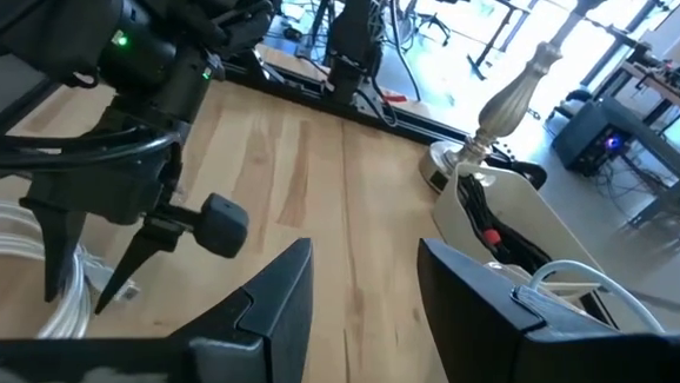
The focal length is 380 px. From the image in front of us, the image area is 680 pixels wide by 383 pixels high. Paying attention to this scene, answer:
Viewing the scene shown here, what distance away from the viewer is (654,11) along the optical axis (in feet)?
11.595

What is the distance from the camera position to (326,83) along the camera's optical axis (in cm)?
66.4

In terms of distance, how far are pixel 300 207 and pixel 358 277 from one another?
0.110m

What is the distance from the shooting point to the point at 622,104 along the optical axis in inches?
135.70

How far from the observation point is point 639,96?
339.7 centimetres

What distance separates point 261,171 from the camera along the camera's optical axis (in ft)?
1.586

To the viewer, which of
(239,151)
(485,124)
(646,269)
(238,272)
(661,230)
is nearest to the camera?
(238,272)

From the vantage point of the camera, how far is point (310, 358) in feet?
1.076

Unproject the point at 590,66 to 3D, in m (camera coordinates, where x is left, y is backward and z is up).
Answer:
(-2.655, -4.052, 1.325)

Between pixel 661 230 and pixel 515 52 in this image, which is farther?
pixel 515 52

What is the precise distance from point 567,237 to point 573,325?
19.62 inches

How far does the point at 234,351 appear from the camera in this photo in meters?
0.044

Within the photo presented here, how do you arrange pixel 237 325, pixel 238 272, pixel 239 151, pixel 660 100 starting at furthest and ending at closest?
pixel 660 100 > pixel 239 151 > pixel 238 272 > pixel 237 325

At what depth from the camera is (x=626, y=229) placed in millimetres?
2907

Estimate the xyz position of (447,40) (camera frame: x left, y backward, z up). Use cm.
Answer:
(-126.5, -450.9, 177.2)

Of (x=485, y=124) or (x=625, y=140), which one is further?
(x=625, y=140)

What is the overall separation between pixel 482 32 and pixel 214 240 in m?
4.947

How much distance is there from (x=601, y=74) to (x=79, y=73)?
15.838 feet

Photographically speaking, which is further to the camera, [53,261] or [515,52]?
[515,52]

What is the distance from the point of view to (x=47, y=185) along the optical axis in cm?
23.4

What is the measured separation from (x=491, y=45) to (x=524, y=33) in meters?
0.392

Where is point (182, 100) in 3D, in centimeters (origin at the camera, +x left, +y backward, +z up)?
(10.9, -26.5, 6.3)

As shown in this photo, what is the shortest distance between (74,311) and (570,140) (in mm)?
3874
